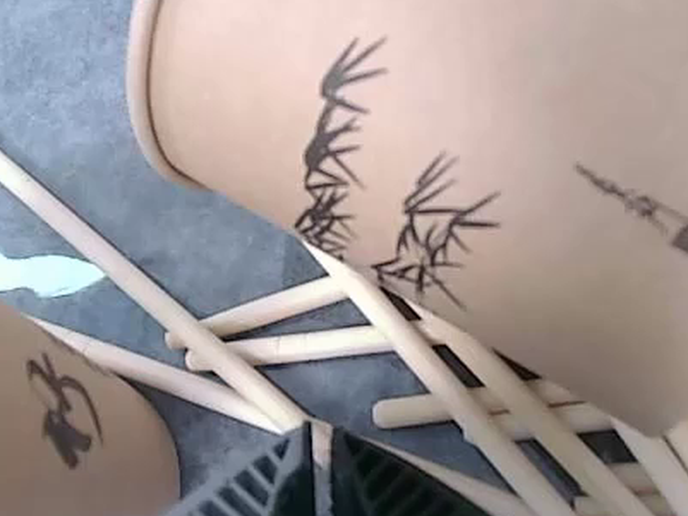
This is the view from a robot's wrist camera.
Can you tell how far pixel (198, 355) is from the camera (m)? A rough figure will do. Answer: 0.16 m.
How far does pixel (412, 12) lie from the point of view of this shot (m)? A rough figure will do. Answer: 0.10 m.
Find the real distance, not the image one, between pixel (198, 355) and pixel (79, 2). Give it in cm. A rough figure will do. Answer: 9 cm.
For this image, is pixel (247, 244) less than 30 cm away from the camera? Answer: Yep.
